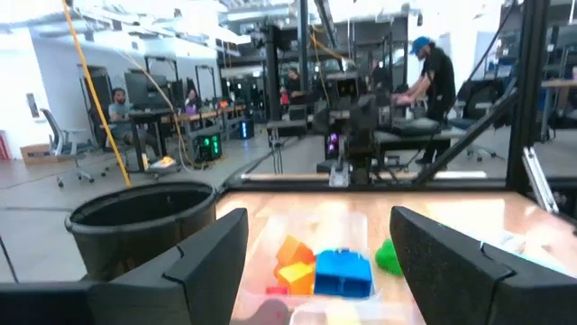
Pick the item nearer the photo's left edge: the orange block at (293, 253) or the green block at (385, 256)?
The orange block.
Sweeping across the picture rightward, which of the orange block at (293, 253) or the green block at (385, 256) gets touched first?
The orange block.
